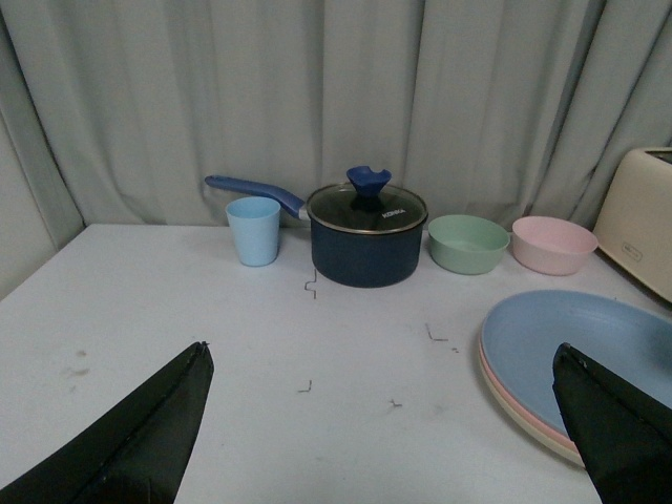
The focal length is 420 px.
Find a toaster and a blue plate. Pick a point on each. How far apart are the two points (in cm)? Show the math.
Toaster: pixel (633, 226), depth ~ 59.1 cm
Blue plate: pixel (526, 328), depth ~ 47.9 cm
Gap across the image ~ 24.1 cm
Depth gap = 59.1 - 47.9 = 11.2 cm
Straight-line distance = sqrt(gap across the image**2 + depth gap**2) = sqrt(24.1**2 + 11.2**2) = 26.6 cm
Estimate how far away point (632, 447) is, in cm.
7.6
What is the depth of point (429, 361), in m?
0.457
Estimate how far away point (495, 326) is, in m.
0.461
